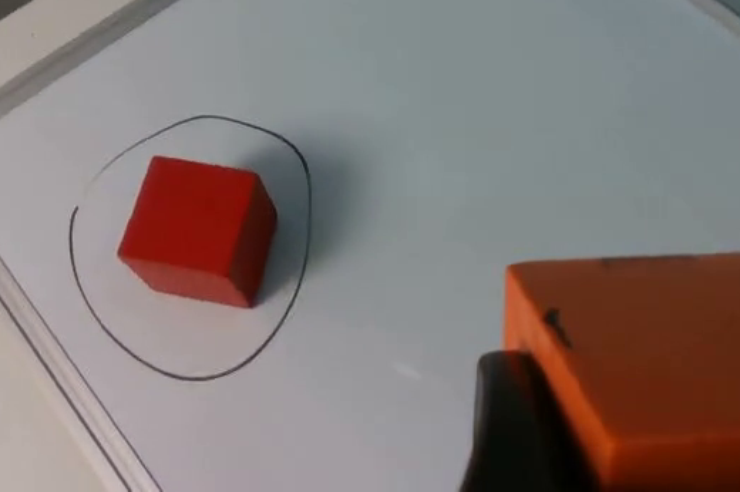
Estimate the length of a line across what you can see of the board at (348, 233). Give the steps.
Physical size: about 36.3 cm
Edge pixels: (95, 398), (697, 8)
Size in pixels = sqrt((697 - 95)^2 + (398 - 8)^2) = 717 px
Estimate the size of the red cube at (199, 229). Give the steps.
Physical size: about 6.5 cm
Edge pixels: (132, 212), (269, 247)
Size in pixels = sqrt((269 - 132)^2 + (247 - 212)^2) = 141 px
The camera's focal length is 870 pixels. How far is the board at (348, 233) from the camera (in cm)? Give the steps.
Depth = focal length * physical size / size in pixels = 870 * 36.3 / 717 = 44.0 cm
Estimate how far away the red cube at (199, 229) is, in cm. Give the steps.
Depth = focal length * physical size / size in pixels = 870 * 6.5 / 141 = 40.1 cm
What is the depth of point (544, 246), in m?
0.41
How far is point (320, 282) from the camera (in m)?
0.41
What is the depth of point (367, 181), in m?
0.44
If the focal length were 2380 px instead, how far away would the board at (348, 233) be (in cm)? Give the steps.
Depth = focal length * physical size / size in pixels = 2380 * 36.3 / 717 = 120.5 cm
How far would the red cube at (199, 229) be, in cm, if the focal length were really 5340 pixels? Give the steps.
Depth = focal length * physical size / size in pixels = 5340 * 6.5 / 141 = 246.2 cm
